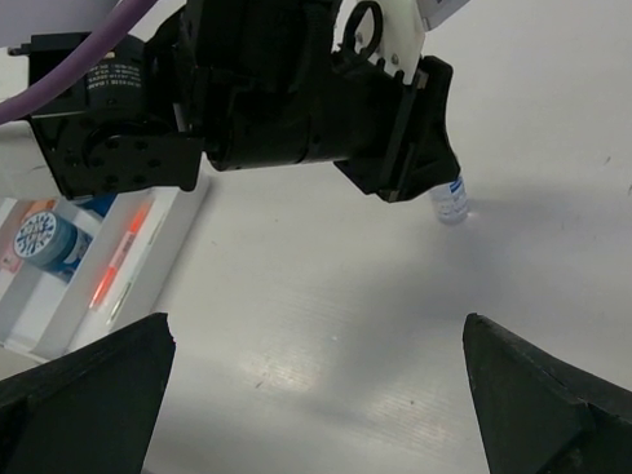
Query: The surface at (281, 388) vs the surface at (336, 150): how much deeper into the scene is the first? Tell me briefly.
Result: The gap is 14.8 centimeters.
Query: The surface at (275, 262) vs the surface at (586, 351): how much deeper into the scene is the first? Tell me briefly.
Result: The gap is 14.6 centimeters.
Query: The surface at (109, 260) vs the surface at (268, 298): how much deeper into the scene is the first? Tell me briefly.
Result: The gap is 9.2 centimeters.
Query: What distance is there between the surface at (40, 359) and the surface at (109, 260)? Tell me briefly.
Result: Just about 13.1 centimeters.
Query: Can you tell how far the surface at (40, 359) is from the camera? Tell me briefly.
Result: Its depth is about 55.7 centimeters.
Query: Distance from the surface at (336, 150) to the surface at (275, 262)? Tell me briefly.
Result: roughly 23.6 centimeters
